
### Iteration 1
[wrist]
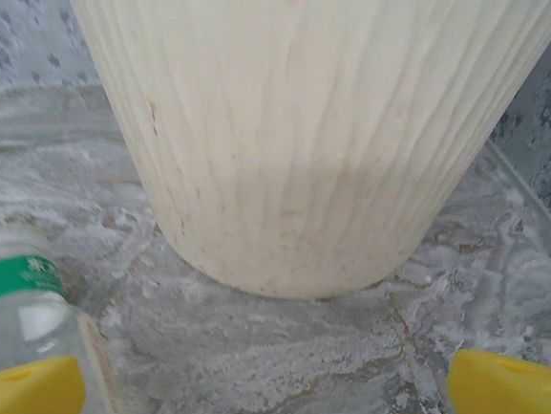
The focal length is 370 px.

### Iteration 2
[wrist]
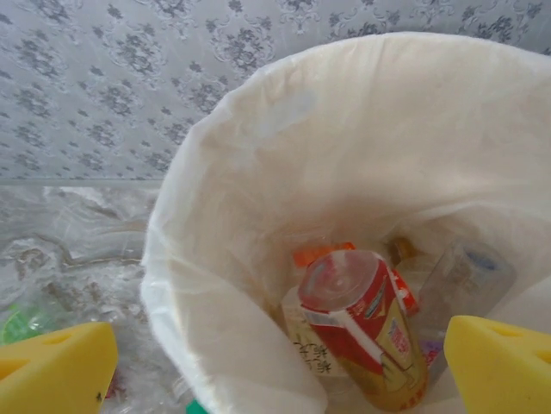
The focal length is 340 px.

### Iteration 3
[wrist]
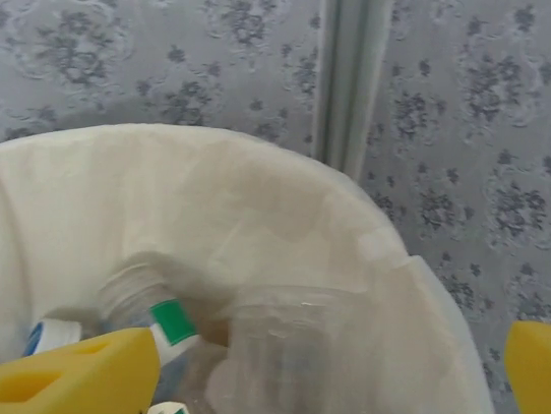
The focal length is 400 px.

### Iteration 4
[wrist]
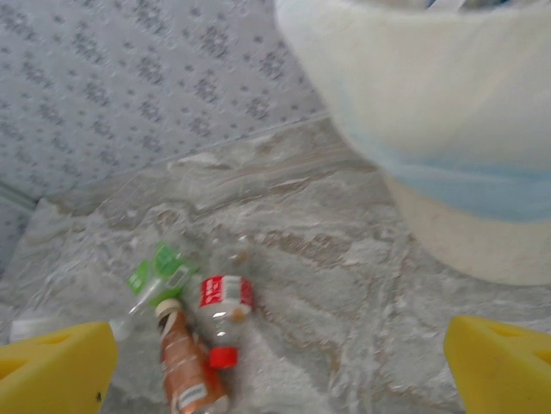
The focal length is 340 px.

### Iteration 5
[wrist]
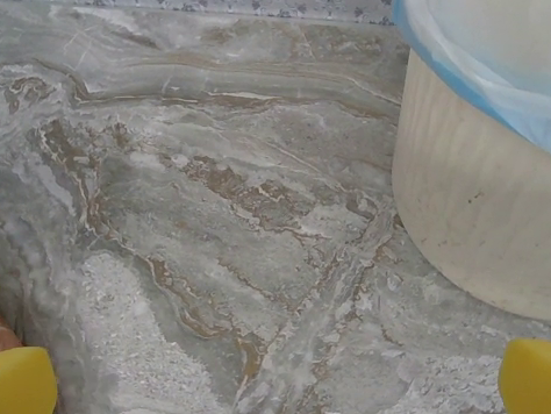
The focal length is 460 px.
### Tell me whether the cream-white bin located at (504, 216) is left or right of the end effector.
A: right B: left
A

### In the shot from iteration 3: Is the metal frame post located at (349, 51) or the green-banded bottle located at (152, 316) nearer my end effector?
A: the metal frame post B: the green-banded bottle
B

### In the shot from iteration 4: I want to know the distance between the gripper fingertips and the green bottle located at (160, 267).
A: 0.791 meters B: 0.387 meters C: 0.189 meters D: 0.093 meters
B

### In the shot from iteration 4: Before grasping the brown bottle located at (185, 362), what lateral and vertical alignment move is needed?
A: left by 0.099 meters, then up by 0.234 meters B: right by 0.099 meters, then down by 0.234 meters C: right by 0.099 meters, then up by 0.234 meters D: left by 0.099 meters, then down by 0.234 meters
D

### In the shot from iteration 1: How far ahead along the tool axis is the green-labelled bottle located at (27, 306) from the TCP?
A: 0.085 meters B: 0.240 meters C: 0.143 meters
A

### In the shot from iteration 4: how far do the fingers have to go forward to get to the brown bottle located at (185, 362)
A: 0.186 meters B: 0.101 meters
A

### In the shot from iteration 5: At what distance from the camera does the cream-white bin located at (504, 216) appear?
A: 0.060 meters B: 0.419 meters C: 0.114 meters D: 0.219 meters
D

